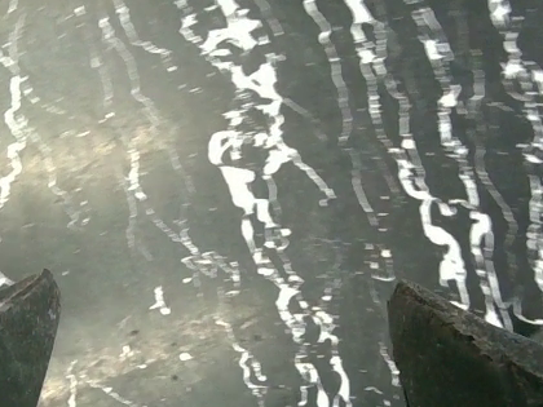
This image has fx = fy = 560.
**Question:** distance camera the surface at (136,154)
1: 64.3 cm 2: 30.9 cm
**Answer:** 2: 30.9 cm

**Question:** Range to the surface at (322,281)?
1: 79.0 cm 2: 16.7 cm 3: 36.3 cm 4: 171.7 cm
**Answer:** 3: 36.3 cm

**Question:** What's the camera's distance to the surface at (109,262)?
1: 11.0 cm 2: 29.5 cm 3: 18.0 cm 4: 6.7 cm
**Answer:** 2: 29.5 cm

